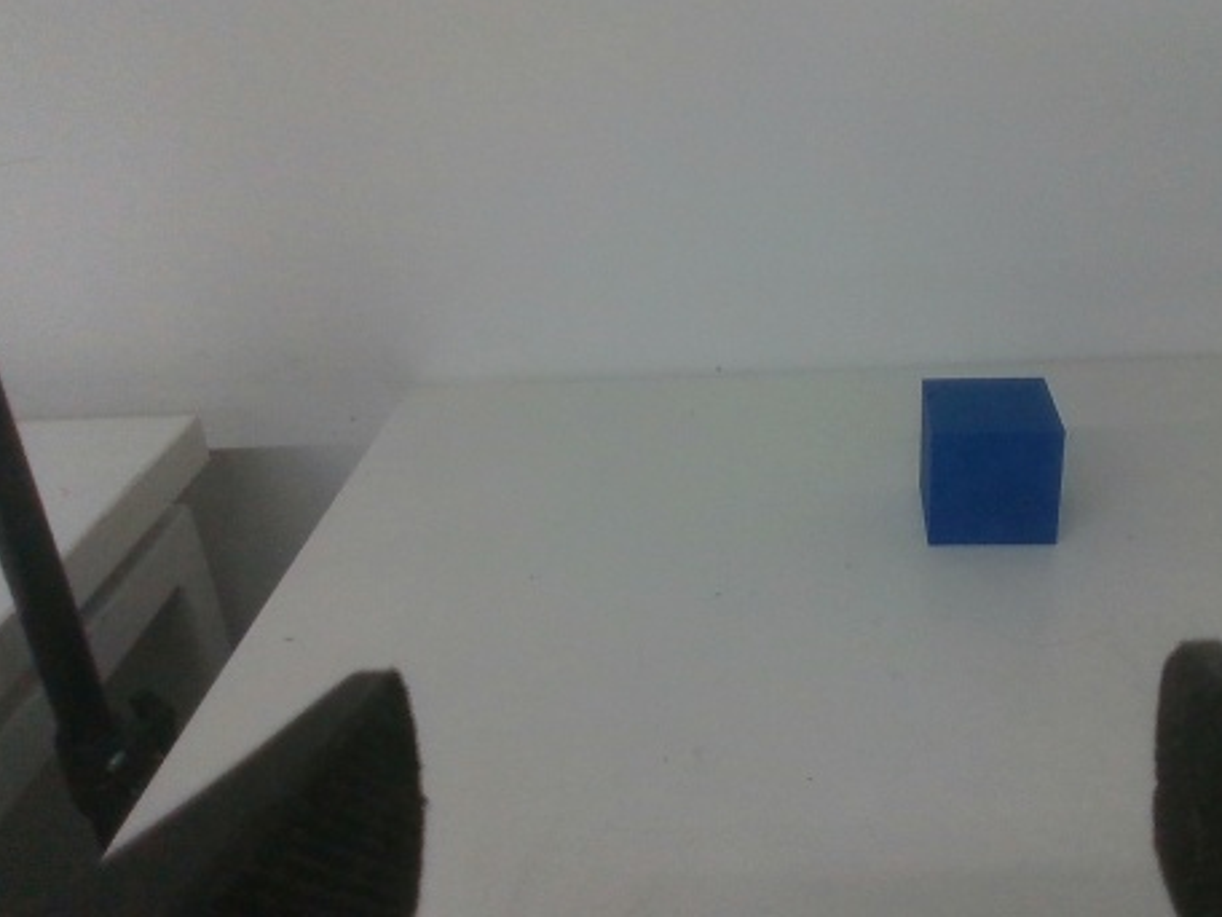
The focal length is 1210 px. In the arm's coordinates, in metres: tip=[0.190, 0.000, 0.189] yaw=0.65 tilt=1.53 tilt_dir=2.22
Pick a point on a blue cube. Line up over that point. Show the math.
Blue cube: pixel (992, 457)
Spot straight below the gripper: below the picture
Offset right in the picture ≈ 0.079 m
Offset up in the picture ≈ 0.323 m
Picture right, in the arm's axes = (cos(yaw), sin(yaw)) = (cos(0.65), sin(0.65)) = (0.796, 0.605)
Picture up, in the arm's axes = (-sin(yaw), cos(yaw)) = (-0.605, 0.796)
Move = offset right × picture right + offset up × picture up = 0.079 × (0.796, 0.605) + 0.323 × (-0.605, 0.796) = (-0.133, 0.305) m
Target = tip + move = (0.190, 0.000) + (-0.133, 0.305) = (0.057, 0.305) m
Distance to move = √((-0.133)² + 0.305²) = 0.333 m
Already lined up (within 0.02 m)? 0.333 ≥ 0.02, so no
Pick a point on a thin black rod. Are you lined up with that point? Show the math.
Thin black rod: pixel (1, 462)
Spot straight below the gripper: below the picture
Offset right in the picture ≈ -0.283 m
Offset up in the picture ≈ 0.304 m
Picture right, in the arm's axes = (cos(yaw), sin(yaw)) = (cos(0.65), sin(0.65)) = (0.796, 0.605)
Picture up, in the arm's axes = (-sin(yaw), cos(yaw)) = (-0.605, 0.796)
Move = offset right × picture right + offset up × picture up = -0.283 × (0.796, 0.605) + 0.304 × (-0.605, 0.796) = (-0.409, 0.071) m
Target = tip + move = (0.190, 0.000) + (-0.409, 0.071) = (-0.219, 0.071) m
Distance to move = √((-0.409)² + 0.071²) = 0.415 m
Lined up (within 0.02 m)? 0.415 ≥ 0.02, so no
